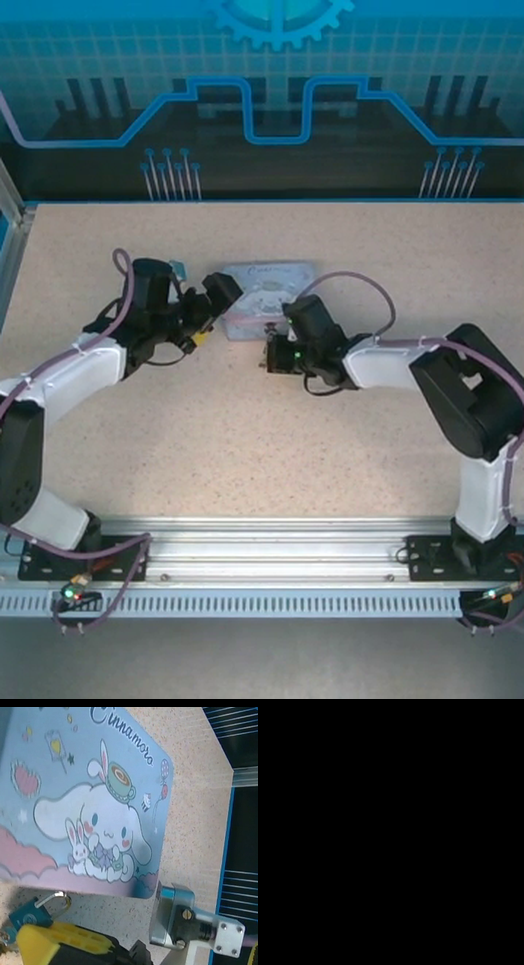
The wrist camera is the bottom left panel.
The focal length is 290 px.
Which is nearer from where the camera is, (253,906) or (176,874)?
(176,874)

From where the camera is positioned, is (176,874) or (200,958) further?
(200,958)

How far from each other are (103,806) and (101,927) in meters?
0.180

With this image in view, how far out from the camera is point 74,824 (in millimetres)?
170

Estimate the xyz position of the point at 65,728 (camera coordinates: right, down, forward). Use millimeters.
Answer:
(-36, -61, 166)

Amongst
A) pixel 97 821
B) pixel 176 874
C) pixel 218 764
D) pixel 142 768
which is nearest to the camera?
pixel 97 821

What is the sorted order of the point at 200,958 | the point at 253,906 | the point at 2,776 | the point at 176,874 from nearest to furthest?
the point at 2,776
the point at 176,874
the point at 200,958
the point at 253,906

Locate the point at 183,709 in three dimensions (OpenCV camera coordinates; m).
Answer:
(0.087, -0.206, 0.490)

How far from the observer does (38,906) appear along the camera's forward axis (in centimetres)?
22.3

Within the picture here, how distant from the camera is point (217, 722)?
0.636 metres

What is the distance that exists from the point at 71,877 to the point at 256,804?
2.411 ft

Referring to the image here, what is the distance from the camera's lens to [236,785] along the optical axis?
812 millimetres

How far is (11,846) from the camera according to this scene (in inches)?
5.23

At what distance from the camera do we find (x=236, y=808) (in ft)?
2.698

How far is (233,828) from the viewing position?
0.810 metres

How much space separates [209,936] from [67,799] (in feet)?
0.396

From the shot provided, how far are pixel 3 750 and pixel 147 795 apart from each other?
0.433ft

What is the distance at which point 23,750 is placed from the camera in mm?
138

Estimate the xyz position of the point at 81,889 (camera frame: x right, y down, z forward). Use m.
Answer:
(-0.029, 0.033, 0.177)

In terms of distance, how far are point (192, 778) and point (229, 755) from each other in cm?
27.1

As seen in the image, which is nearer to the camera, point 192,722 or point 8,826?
point 8,826

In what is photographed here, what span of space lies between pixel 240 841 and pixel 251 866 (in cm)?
7.0

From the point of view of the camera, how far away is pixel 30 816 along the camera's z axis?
0.142 m
